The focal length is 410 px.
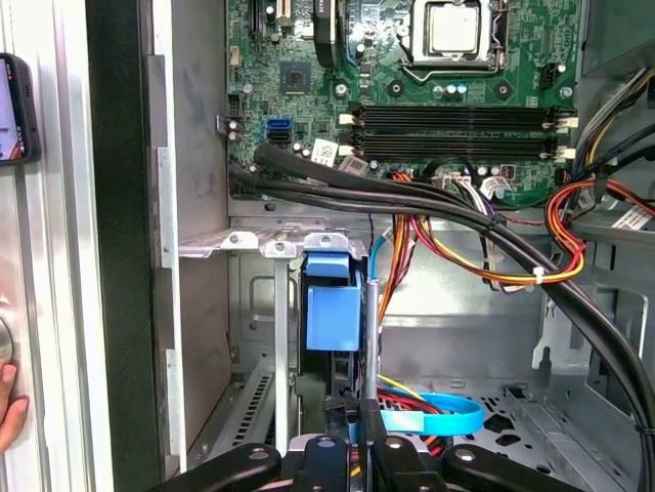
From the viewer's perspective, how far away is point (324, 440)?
112 millimetres

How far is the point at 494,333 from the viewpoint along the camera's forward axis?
32.2cm

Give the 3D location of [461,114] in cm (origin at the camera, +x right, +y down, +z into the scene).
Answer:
(9.3, -9.5, 28.2)

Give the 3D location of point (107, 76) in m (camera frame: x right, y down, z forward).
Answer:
(-0.076, -0.060, 0.138)

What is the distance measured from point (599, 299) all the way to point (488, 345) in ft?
0.296

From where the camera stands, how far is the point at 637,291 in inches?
8.65

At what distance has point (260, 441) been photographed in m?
0.224

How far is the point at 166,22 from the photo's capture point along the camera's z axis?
5.59 inches

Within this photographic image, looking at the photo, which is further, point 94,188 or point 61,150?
point 61,150

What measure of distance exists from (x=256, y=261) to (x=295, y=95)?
5.01 inches

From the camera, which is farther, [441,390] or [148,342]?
[441,390]

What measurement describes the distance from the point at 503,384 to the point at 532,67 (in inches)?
9.53

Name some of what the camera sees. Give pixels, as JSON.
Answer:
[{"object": "blue ribbon cable", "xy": [441, 416]}, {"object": "caddy", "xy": [355, 411]}]

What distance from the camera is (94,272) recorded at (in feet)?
1.073

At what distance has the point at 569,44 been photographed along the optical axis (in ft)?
0.916

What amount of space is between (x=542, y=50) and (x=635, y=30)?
53mm

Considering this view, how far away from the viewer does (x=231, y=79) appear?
288mm

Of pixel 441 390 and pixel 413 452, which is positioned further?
pixel 441 390
